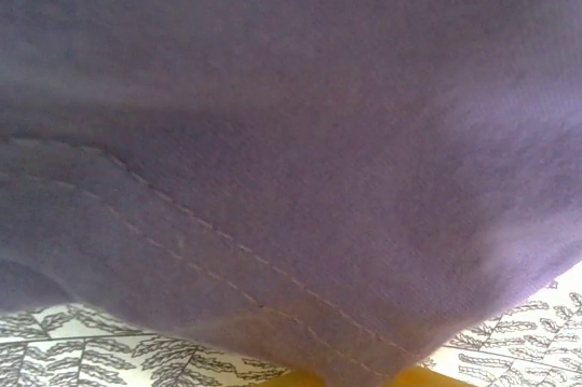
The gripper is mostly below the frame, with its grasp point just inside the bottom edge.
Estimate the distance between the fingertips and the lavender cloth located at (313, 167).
2.0 inches

